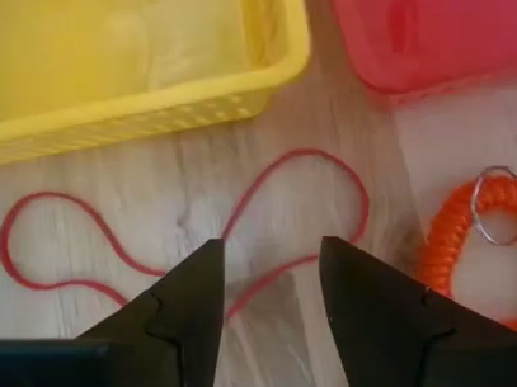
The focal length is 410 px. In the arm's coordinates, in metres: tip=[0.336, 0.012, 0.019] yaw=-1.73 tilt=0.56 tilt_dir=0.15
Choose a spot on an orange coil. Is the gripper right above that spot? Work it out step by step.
Orange coil: pixel (508, 194)
Where the gripper would land: (286, 256)
Offset right in the picture ~ 0.068 m
Offset up in the picture ~ 0.018 m
Picture right, in the arm's axes = (cos(yaw), sin(yaw)) = (cos(-1.73), sin(-1.73)) = (-0.159, -0.987)
Picture up, in the arm's axes = (-sin(yaw), cos(yaw)) = (0.987, -0.159)
Move = offset right * picture right + offset up * picture up = 0.068 * (-0.159, -0.987) + 0.018 * (0.987, -0.159) = (0.007, -0.070) m
Goal = tip + move = (0.336, 0.012) + (0.007, -0.070) = (0.343, -0.058) m
Length of the move = sqrt(0.007**2 + (-0.070)**2) = 0.070 m
Lined up (within 0.02 m)? 0.070 >= 0.02, so no
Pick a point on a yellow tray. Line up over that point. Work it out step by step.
Yellow tray: pixel (17, 55)
Where the gripper would land: (286, 256)
Offset right in the picture ~ -0.105 m
Offset up in the picture ~ 0.079 m
Picture right, in the arm's axes = (cos(yaw), sin(yaw)) = (cos(-1.73), sin(-1.73)) = (-0.159, -0.987)
Picture up, in the arm's axes = (-sin(yaw), cos(yaw)) = (0.987, -0.159)
Move = offset right * picture right + offset up * picture up = -0.105 * (-0.159, -0.987) + 0.079 * (0.987, -0.159) = (0.095, 0.091) m
Goal = tip + move = (0.336, 0.012) + (0.095, 0.091) = (0.431, 0.103) m
Length of the move = sqrt(0.095**2 + 0.091**2) = 0.132 m
Lined up already (within 0.02 m)? 0.132 >= 0.02, so no
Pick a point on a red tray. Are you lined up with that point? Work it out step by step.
Red tray: pixel (452, 20)
Where the gripper would land: (286, 256)
Offset right in the picture ~ 0.058 m
Offset up in the picture ~ 0.078 m
Picture right, in the arm's axes = (cos(yaw), sin(yaw)) = (cos(-1.73), sin(-1.73)) = (-0.159, -0.987)
Picture up, in the arm's axes = (-sin(yaw), cos(yaw)) = (0.987, -0.159)
Move = offset right * picture right + offset up * picture up = 0.058 * (-0.159, -0.987) + 0.078 * (0.987, -0.159) = (0.068, -0.070) m
Goal = tip + move = (0.336, 0.012) + (0.068, -0.070) = (0.404, -0.058) m
Length of the move = sqrt(0.068**2 + (-0.070)**2) = 0.098 m
Lined up (within 0.02 m)? 0.098 >= 0.02, so no
